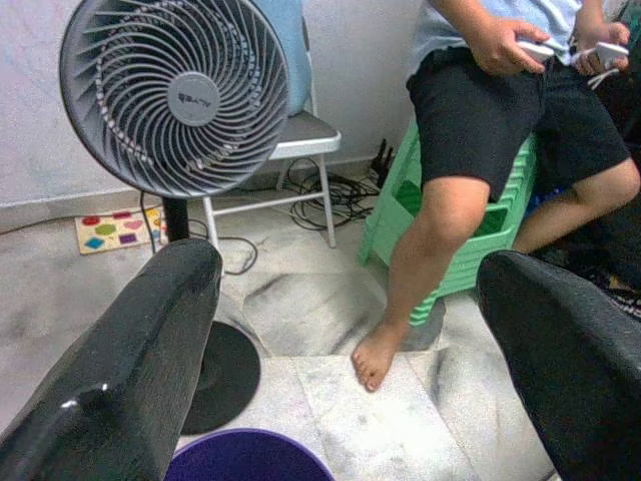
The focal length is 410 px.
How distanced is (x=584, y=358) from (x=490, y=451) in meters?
1.01

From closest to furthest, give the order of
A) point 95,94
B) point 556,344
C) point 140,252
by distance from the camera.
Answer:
point 556,344 < point 95,94 < point 140,252

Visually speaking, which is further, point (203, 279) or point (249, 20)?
point (249, 20)

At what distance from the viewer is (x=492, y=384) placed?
1.05m

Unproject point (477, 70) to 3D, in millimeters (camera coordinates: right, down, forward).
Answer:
(314, -346, 828)

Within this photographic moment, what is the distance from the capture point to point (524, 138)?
0.88m

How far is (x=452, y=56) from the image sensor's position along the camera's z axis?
0.86 metres

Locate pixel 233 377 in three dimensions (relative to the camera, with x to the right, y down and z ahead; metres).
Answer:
(-0.201, 0.308, 0.916)

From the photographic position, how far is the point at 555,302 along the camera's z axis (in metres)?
0.07

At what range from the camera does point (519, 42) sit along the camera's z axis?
753 millimetres

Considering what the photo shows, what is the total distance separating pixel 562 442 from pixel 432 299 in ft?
3.51

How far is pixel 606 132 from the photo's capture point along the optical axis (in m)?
0.95

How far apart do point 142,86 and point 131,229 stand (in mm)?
915

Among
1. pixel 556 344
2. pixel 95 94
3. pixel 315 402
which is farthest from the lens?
pixel 315 402

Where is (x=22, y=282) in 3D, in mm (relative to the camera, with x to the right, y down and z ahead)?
(-769, 106, 1040)

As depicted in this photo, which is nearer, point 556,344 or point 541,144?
point 556,344

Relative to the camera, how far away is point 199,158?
0.52 meters

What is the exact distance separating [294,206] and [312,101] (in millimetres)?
383

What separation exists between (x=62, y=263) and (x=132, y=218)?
0.824ft

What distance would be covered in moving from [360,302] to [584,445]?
44.61 inches

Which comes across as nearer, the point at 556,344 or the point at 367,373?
the point at 556,344

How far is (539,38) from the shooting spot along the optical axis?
0.73m

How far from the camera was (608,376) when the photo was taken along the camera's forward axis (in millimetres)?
61
